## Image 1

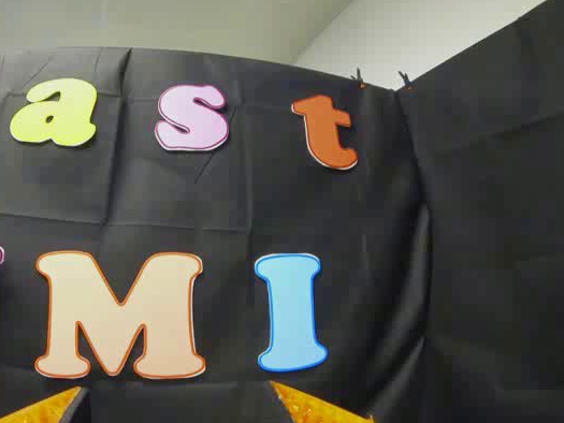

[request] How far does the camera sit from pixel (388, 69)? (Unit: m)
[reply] 1.891m
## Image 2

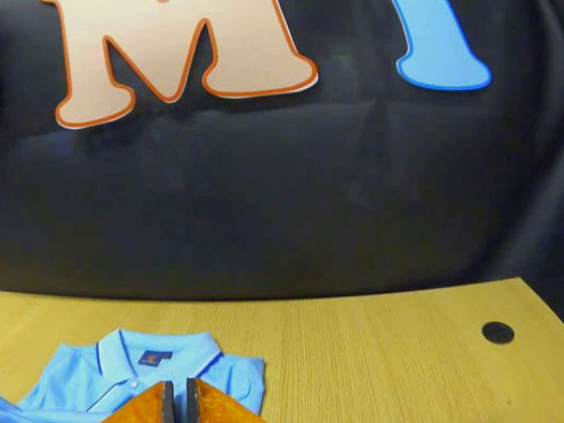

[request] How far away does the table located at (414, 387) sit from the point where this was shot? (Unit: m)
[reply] 0.335m
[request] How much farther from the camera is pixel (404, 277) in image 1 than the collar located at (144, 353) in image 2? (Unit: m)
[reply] 0.561m
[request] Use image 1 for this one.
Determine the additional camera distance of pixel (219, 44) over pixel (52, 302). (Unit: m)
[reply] 2.516m
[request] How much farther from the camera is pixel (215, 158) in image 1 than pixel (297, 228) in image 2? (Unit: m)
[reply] 0.399m
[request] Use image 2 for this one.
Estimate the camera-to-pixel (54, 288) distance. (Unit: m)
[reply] 0.516m
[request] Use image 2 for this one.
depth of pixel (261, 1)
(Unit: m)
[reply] 0.390m
